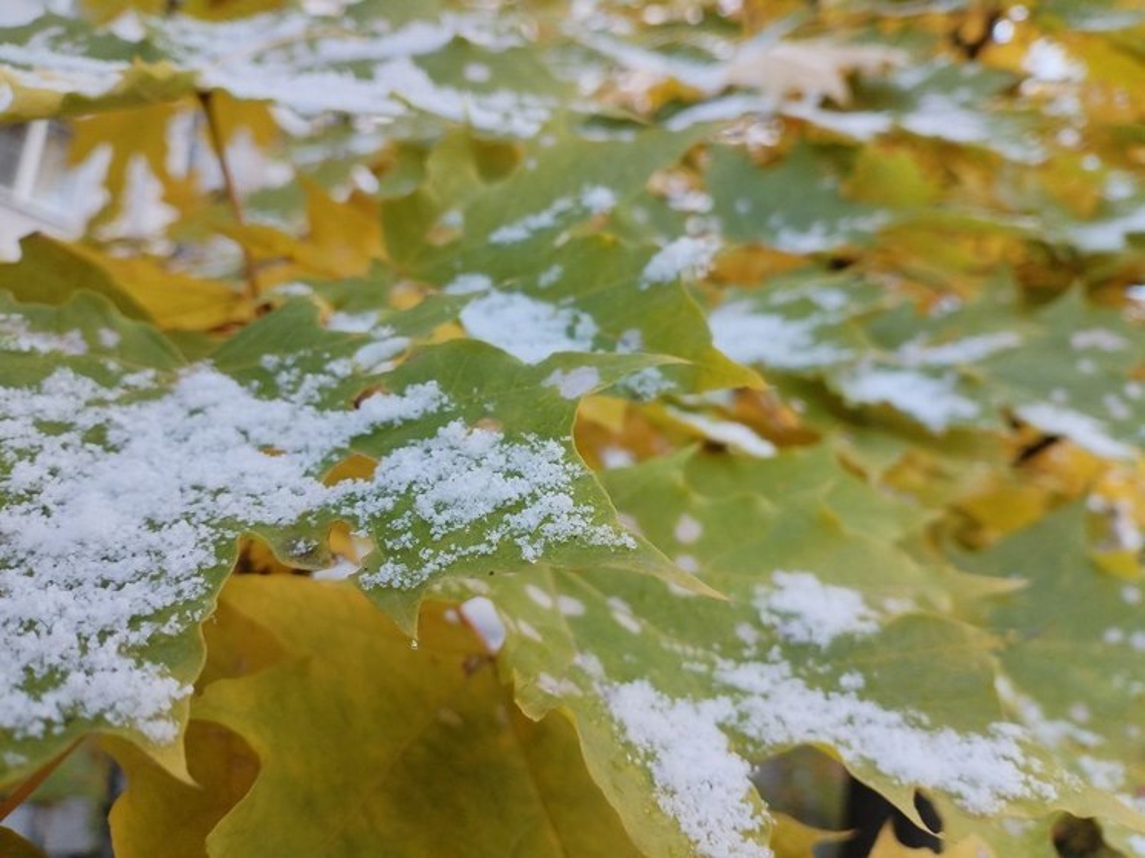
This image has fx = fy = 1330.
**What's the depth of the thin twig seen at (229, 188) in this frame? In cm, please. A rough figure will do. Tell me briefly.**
Estimated at 29 centimetres.

